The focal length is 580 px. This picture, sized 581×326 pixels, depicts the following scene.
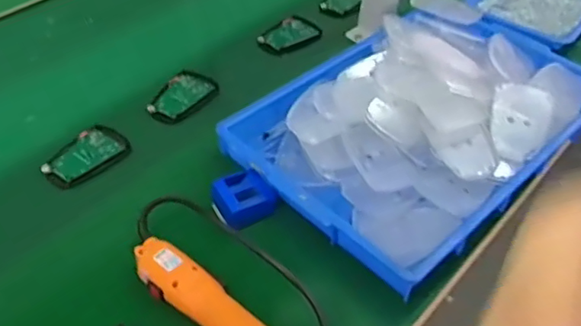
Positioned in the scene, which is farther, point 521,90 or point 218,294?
point 521,90

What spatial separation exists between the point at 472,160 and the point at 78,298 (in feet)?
1.586

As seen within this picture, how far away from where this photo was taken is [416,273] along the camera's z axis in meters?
0.528

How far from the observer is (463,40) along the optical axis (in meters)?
0.780

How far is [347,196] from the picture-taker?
0.622 meters

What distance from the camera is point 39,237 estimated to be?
2.233 feet

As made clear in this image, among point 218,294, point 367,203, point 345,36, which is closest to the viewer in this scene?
point 218,294

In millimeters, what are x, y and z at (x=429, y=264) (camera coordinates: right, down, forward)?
(130, 95, 546)

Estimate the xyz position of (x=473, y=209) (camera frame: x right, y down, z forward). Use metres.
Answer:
(0.193, 0.049, 0.615)

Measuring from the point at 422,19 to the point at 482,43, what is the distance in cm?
9.8

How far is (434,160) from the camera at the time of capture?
0.646 m

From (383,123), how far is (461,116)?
89 mm

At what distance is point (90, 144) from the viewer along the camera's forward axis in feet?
2.301

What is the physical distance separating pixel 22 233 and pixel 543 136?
611mm

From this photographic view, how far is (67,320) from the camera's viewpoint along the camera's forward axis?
67.8 cm

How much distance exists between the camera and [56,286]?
2.232ft

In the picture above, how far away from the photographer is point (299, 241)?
63.0cm

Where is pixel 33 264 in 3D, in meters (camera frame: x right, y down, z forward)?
(-0.297, 0.118, 0.673)

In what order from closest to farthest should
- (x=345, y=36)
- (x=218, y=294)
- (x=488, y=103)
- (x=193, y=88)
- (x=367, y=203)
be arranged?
(x=218, y=294) → (x=367, y=203) → (x=488, y=103) → (x=193, y=88) → (x=345, y=36)

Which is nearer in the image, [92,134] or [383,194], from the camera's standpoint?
[383,194]

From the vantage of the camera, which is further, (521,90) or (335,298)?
(521,90)

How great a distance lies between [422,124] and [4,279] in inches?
19.84

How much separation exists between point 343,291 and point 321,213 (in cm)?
9.9
